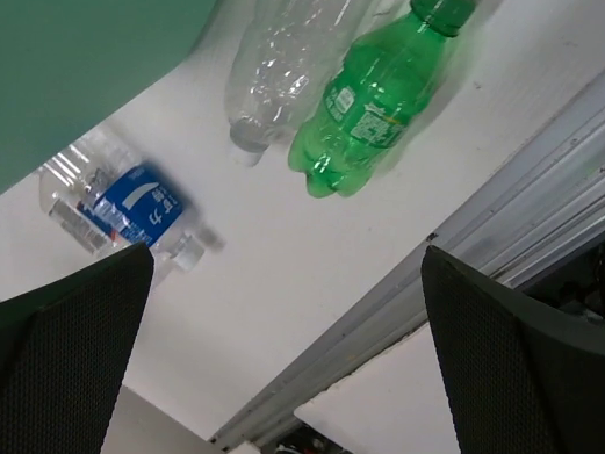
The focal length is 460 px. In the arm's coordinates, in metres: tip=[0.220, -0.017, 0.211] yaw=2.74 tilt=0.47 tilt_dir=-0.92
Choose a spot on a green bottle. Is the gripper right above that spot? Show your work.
Green bottle: pixel (386, 81)
Where the gripper would land: (400, 79)
Gap right in the image ≈ -0.007 m
Gap up in the image ≈ -0.002 m
Image right, in the arm's axes = (cos(yaw), sin(yaw)) = (cos(2.74), sin(2.74)) = (-0.920, 0.391)
Image up, in the arm's axes = (-sin(yaw), cos(yaw)) = (-0.391, -0.920)
Move = gap right * image right + gap up * image up = -0.007 * (-0.920, 0.391) + (-0.002) * (-0.391, -0.920) = (0.007, -0.001) m
Target = tip + move = (0.220, -0.017) + (0.007, -0.001) = (0.227, -0.018) m
Distance to move = sqrt(0.007^2 + (-0.001)^2) = 0.007 m
Lined up (within 0.02 m)? 0.007 < 0.02, so yes
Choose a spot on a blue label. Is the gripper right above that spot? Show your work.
Blue label: pixel (139, 206)
Where the gripper would land: (400, 79)
Gap right in the image ≈ -0.236 m
Gap up in the image ≈ -0.176 m
Image right, in the arm's axes = (cos(yaw), sin(yaw)) = (cos(2.74), sin(2.74)) = (-0.920, 0.391)
Image up, in the arm's axes = (-sin(yaw), cos(yaw)) = (-0.391, -0.920)
Move = gap right * image right + gap up * image up = -0.236 * (-0.920, 0.391) + (-0.176) * (-0.391, -0.920) = (0.286, 0.070) m
Target = tip + move = (0.220, -0.017) + (0.286, 0.070) = (0.506, 0.053) m
Distance to move = sqrt(0.286^2 + 0.070^2) = 0.294 m
Lined up (within 0.02 m)? 0.294 >= 0.02, so no
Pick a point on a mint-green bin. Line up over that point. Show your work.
Mint-green bin: pixel (65, 12)
Where the gripper would land: (400, 79)
Gap right in the image ≈ -0.116 m
Gap up in the image ≈ 0.051 m
Image right, in the arm's axes = (cos(yaw), sin(yaw)) = (cos(2.74), sin(2.74)) = (-0.920, 0.391)
Image up, in the arm's axes = (-sin(yaw), cos(yaw)) = (-0.391, -0.920)
Move = gap right * image right + gap up * image up = -0.116 * (-0.920, 0.391) + 0.051 * (-0.391, -0.920) = (0.087, -0.092) m
Target = tip + move = (0.220, -0.017) + (0.087, -0.092) = (0.307, -0.109) m
Distance to move = sqrt(0.087^2 + (-0.092)^2) = 0.127 m
Lined up to begin with (within 0.02 m)? 0.127 >= 0.02, so no
